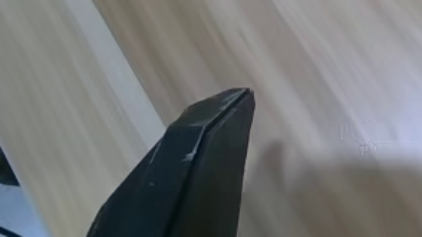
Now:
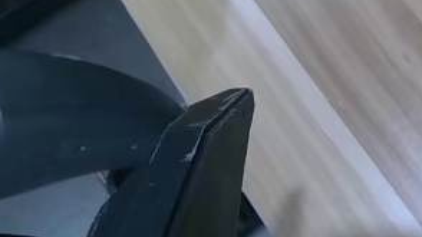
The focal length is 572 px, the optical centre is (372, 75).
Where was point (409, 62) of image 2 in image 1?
[246, 40]
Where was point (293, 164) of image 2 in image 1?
[89, 160]
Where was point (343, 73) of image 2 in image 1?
[163, 49]
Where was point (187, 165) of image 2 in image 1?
on the gripper
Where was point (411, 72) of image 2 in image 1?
[246, 53]
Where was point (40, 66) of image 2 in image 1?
out of view
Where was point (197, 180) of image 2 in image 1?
on the gripper
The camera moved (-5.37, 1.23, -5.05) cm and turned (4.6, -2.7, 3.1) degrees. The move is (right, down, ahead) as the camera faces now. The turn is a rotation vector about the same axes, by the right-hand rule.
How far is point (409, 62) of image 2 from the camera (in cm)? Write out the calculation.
Match in image 1: (246, 40)
Lens distortion: small
Corrected for the turn = (246, 40) rotated by (-4.6, 2.7, -3.1) degrees = (274, 92)
Parallax in x = 274 - 409 = -135 px
Pixels from centre = 274 - 372 = -98 px
Depth = (focal length × move right - pixels from centre × move ahead) / parallax = (572 × (-5.37) - (-98) × (-5.05)) / (-135) = (-3071.64 - 494.9) / (-135) = -3566.54 / (-135) = 26.4 cm
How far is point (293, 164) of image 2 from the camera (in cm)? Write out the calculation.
Match in image 1: (89, 160)
Lens distortion: small
Corrected for the turn = (89, 160) rotated by (-4.6, 2.7, -3.1) degrees = (124, 220)
Parallax in x = 124 - 293 = -169 px
Pixels from centre = 124 - 372 = -248 px
Depth = (focal length × move right - pixels from centre × move ahead) / parallax = (572 × (-5.37) - (-248) × (-5.05)) / (-169) = (-3071.64 - 1252.4) / (-169) = -4324.04 / (-169) = 25.6 cm
